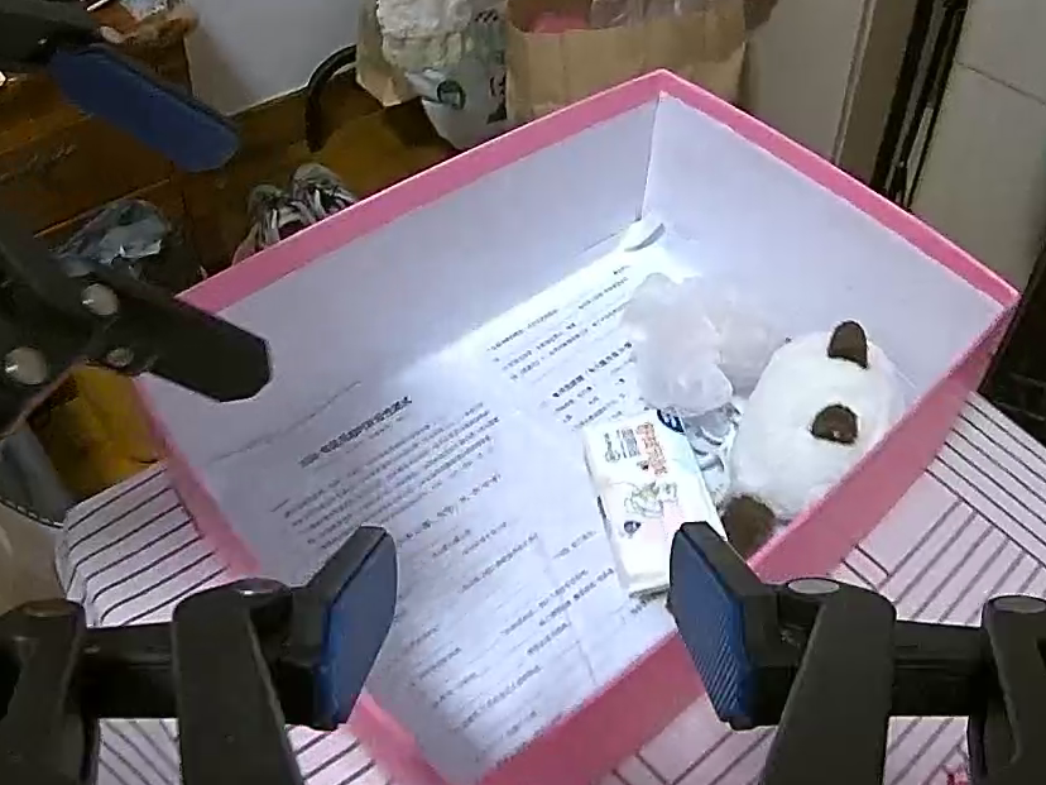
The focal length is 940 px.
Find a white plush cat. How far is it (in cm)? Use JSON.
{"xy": [815, 416], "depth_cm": 34.5}
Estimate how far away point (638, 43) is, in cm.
109.6
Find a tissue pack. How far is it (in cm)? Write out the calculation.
Pixel: (646, 502)
Edges: (601, 515), (707, 485)
Span in the image = √((707 − 601)² + (515 − 485)²) = 110 px
Real span ≈ 4.3 cm
Depth = focal length × real span ÷ span in the image = 940 × 4.3 ÷ 110 = 36.7 cm
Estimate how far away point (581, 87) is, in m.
1.110
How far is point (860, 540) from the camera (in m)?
0.372
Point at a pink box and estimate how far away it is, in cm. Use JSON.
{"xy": [873, 470], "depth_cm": 29.8}
